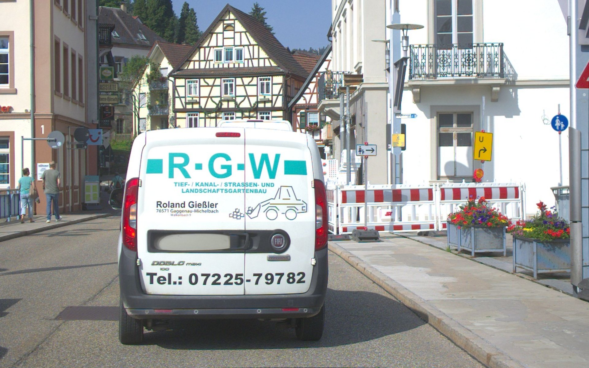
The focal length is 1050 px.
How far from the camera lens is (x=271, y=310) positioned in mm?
8265

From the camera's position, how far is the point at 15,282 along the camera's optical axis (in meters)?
14.1

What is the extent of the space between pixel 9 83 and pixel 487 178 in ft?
59.6

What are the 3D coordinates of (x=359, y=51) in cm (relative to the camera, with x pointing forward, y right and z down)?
(3303, 211, -403)

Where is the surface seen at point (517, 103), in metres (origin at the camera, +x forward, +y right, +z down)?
(27.26, 5.82, -1.98)

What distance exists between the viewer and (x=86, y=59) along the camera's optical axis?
43.3 meters

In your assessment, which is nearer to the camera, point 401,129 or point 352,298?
point 352,298

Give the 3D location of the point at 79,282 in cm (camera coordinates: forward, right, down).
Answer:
(1400, -284, 135)

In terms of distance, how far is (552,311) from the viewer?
10436mm

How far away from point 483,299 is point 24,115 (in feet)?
92.0

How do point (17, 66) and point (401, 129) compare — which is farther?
point (17, 66)

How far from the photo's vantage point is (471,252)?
17.3 m

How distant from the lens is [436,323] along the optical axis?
33.3 feet

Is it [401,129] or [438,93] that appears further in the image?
[438,93]

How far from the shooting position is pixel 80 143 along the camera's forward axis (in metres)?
39.8

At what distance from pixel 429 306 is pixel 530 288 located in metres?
2.01

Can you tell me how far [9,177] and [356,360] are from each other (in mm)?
30601

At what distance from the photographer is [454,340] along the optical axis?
9.35 m

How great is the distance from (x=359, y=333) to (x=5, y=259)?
10057 millimetres

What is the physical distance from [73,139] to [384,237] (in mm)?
16950

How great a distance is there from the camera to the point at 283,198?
8.40m

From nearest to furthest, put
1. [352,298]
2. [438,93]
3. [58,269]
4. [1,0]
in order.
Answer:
1. [352,298]
2. [58,269]
3. [438,93]
4. [1,0]

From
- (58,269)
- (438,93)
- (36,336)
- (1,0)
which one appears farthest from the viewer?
(1,0)
